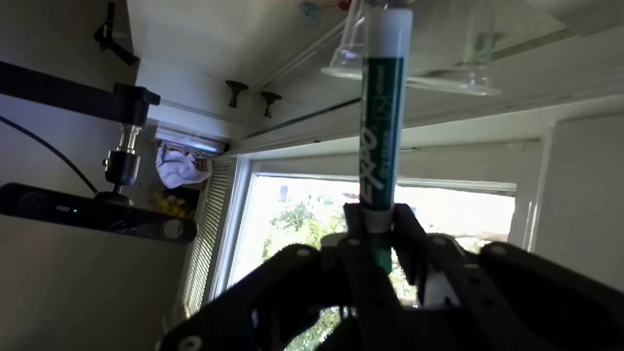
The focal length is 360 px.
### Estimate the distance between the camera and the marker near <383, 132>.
Roughly 13.9cm

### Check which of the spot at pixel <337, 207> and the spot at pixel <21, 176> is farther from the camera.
The spot at pixel <21, 176>

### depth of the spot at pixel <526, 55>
Roughly 35.2cm

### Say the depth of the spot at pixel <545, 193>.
Roughly 30.8cm

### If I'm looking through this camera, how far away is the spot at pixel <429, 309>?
Roughly 9.6cm

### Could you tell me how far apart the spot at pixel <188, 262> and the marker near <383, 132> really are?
Roughly 196.0cm

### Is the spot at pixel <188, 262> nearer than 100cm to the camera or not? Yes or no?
No

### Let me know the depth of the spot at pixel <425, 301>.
Roughly 12.3cm

